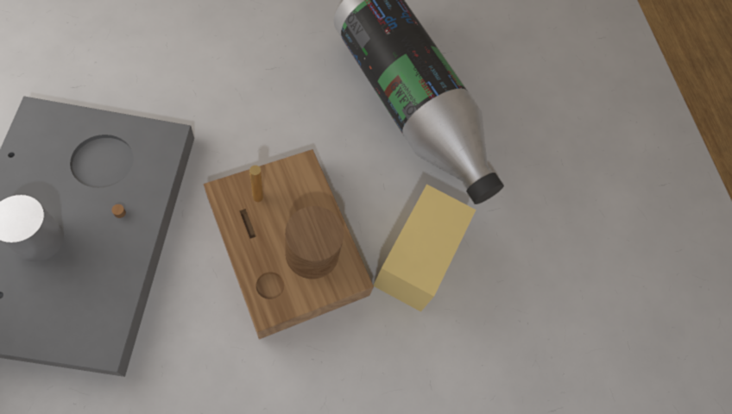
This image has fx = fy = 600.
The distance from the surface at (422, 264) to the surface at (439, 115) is 0.13 metres.
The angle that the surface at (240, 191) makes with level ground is 0°.
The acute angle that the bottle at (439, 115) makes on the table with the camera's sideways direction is 61°.
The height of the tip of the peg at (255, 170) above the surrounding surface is 0.05 metres.
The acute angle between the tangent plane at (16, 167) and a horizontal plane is 0°.
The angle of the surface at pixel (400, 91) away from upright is 36°.
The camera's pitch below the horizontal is 66°.
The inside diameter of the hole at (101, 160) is 0.05 metres.
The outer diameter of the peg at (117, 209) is 0.01 metres.
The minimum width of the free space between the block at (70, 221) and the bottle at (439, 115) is 0.16 metres.
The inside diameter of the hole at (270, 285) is 0.02 metres.
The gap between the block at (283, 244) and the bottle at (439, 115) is 0.08 metres.
